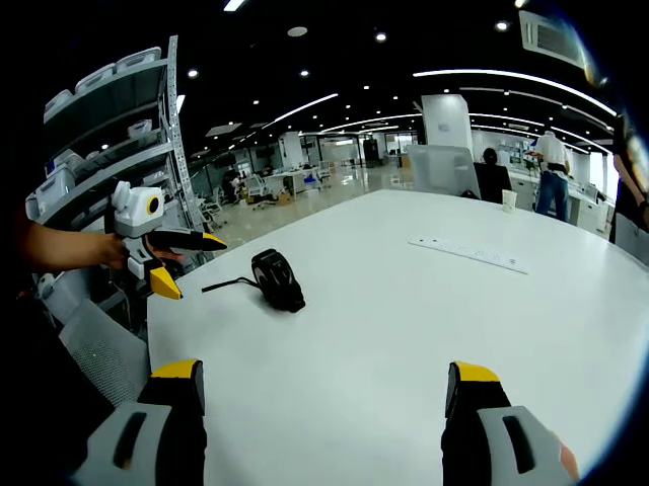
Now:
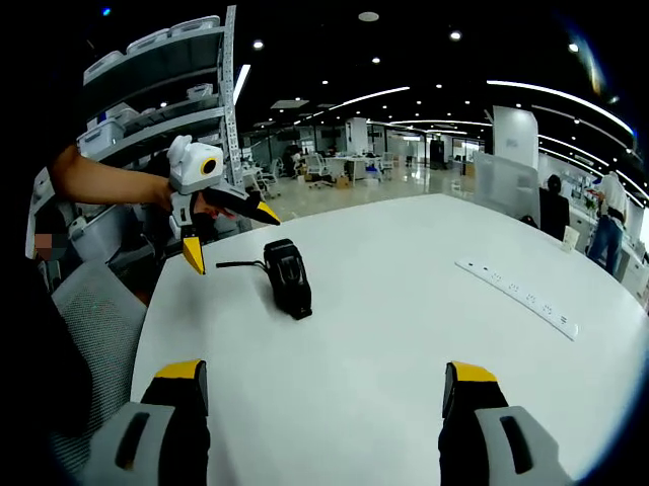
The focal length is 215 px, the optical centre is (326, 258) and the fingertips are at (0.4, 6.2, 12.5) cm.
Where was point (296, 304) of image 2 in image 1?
[290, 300]
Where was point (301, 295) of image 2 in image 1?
[293, 292]
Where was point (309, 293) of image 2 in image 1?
[299, 288]
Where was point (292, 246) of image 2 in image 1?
[277, 253]
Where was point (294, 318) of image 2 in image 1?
[291, 312]
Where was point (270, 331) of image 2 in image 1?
[269, 332]
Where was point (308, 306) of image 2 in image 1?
[301, 299]
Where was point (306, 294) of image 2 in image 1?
[297, 290]
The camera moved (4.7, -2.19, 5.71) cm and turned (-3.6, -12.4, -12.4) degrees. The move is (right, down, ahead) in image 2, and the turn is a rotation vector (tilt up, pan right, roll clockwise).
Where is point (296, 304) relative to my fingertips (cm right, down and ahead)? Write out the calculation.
In image 1: (290, 300)
Lens distortion: small
With the camera's turn undone = (290, 300) rotated by (3.6, 12.4, 12.4) degrees = (330, 282)
Shift in x = 330 − 296 = 34 px
Pixels from centre = 330 − 326 = 4 px
Depth = (focal length × move right − pixels from centre × move ahead) / shift = (215 × 4.7 − 4 × 5.71) / 34 = (1010.5 − 22.84) / 34 = 987.66 / 34 = 29.0 cm
Right of the camera ≈ -4.2 cm
Down from the camera ≈ 6.3 cm
From the fingertips = (right, down, depth) − fingertips = (-4.2, 6.3, 29.0) − (0.4, 6.2, 12.5) = (-4.6, 0.1, 16.5) cm
Would the fingertips close on that exact spot? no
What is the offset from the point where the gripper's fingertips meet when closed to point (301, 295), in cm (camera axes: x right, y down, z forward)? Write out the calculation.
In image 1: (293, 292)
Lens distortion: small
With the camera's turn undone = (293, 292) rotated by (3.6, 12.4, 12.4) degrees = (335, 275)
Shift in x = 335 − 301 = 34 px
Pixels from centre = 335 − 326 = 9 px
Depth = (focal length × move right − pixels from centre × move ahead) / shift = (215 × 4.7 − 9 × 5.71) / 34 = (1010.5 − 51.39) / 34 = 959.11 / 34 = 28.2 cm
Right of the camera = (x − centre x) × depth / focal length = (301 − 326) × 28.2 / 215 = -3.3 cm
Down from the camera = (y − centre y) × depth / focal length = (295 − 258) × 28.2 / 215 = 4.9 cm
From the fingertips = (right, down, depth) − fingertips = (-3.3, 4.9, 28.2) − (0.4, 6.2, 12.5) = (-3.7, -1.3, 15.7) cm
Would the fingertips close on that exact spot? no
